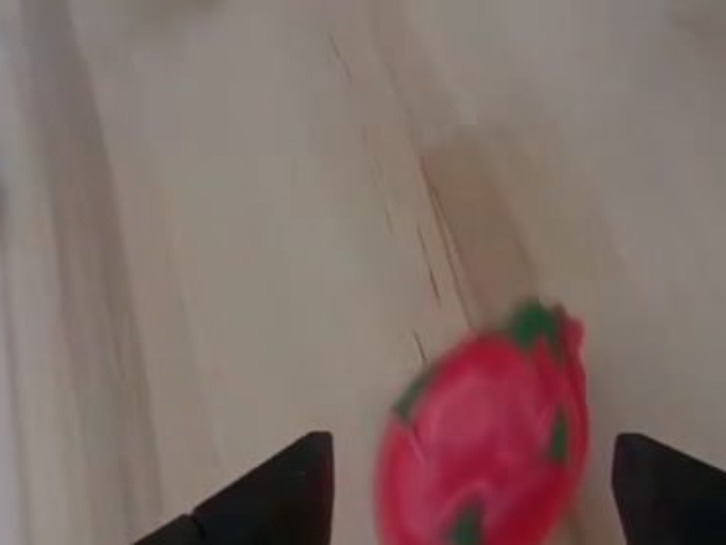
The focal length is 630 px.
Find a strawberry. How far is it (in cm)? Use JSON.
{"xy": [485, 468], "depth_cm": 13.4}
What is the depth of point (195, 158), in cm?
23.3
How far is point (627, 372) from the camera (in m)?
0.178
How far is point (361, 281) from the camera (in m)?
0.204
